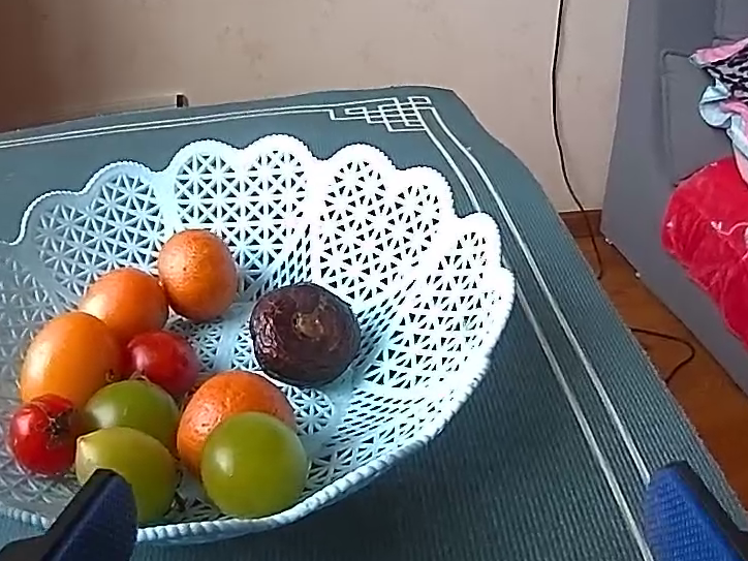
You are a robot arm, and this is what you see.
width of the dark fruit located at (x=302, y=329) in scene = 4.0 cm
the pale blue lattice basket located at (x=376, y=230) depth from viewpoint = 28.1 cm
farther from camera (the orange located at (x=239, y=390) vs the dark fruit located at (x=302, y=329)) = The dark fruit
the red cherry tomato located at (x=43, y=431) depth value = 17.3 cm
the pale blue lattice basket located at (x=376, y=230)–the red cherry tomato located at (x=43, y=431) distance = 16.4 cm
